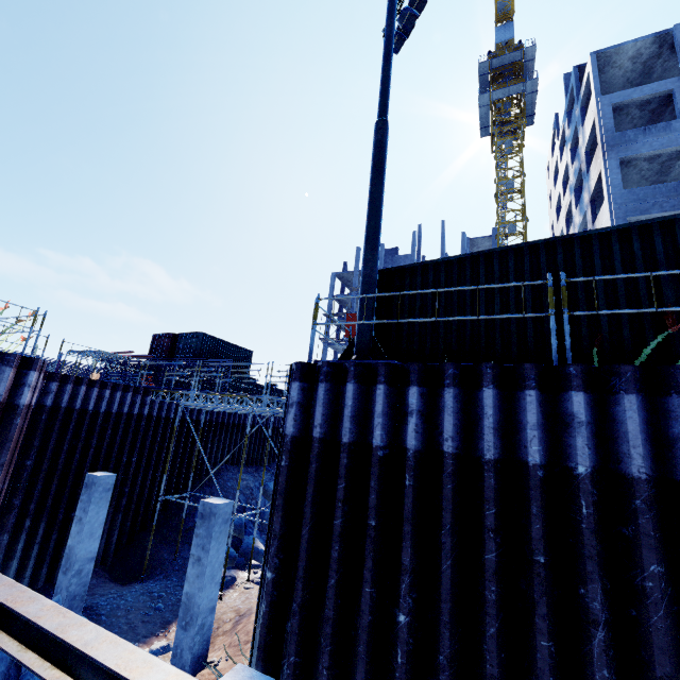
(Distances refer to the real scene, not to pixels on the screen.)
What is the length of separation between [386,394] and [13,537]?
15046mm

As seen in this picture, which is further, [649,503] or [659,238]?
[659,238]

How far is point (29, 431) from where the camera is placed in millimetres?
12281

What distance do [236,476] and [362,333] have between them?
18.2m

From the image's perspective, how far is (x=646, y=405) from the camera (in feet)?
12.9

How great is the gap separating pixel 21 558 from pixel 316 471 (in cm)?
1405

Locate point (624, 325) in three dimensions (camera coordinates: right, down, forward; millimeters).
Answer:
(4317, -218, 5164)

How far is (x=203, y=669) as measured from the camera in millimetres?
8211

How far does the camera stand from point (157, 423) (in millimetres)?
16859

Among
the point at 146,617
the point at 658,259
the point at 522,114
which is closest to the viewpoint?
the point at 658,259

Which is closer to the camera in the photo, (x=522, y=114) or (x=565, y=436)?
(x=565, y=436)

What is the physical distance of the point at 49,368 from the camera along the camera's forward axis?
30547 millimetres

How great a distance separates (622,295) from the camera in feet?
17.3

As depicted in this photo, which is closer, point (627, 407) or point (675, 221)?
point (627, 407)

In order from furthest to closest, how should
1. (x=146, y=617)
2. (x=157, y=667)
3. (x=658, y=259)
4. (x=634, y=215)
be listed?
(x=634, y=215) → (x=146, y=617) → (x=658, y=259) → (x=157, y=667)

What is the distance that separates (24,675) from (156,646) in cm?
363

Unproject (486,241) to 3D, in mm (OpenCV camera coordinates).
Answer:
(24210, -16287, 56344)

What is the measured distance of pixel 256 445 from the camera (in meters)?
23.6

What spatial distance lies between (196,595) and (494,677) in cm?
734

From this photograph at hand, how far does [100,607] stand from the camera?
11.5 m

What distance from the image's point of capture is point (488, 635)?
3.84m

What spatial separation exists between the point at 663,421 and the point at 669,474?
0.57 meters

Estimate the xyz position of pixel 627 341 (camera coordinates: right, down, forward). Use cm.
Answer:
(430, 2, 509)
